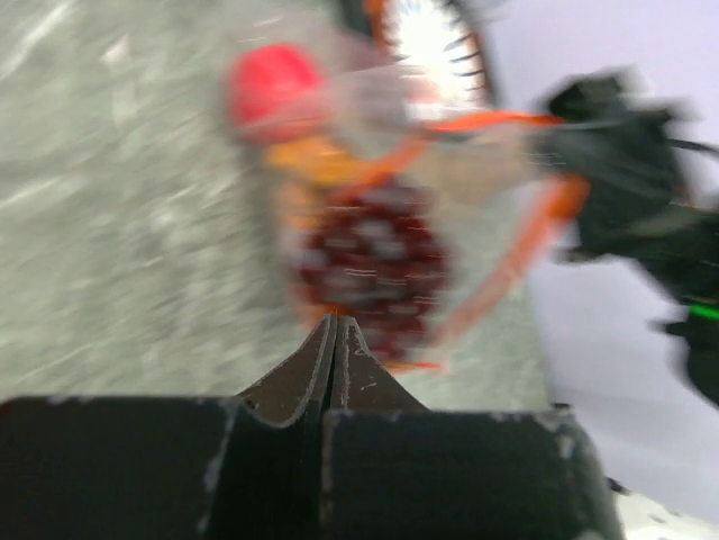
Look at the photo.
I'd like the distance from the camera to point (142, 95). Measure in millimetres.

340 millimetres from the camera.

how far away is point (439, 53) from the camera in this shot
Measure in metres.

Roughly 0.656 metres from the viewpoint.

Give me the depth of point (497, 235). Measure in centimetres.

Its depth is about 68.1 centimetres.

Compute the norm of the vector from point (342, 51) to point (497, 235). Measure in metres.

approx 0.352 metres

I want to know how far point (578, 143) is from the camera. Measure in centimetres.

Around 22.4 centimetres.

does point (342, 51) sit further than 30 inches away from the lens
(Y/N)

N.

